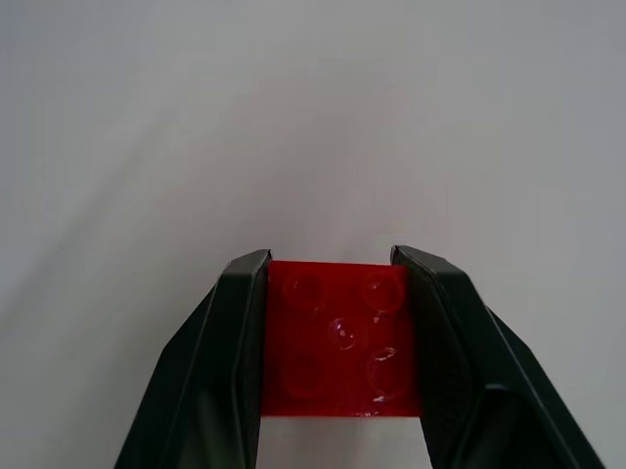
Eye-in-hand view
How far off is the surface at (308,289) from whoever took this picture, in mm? Roughly 80 millimetres from the viewpoint.
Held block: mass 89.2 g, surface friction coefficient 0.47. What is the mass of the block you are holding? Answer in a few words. 89.2 g
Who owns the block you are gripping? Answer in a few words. Can't tell from the photo.
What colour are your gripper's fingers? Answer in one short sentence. My gripper's fingers are black.
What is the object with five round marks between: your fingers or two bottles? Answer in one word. Fingers
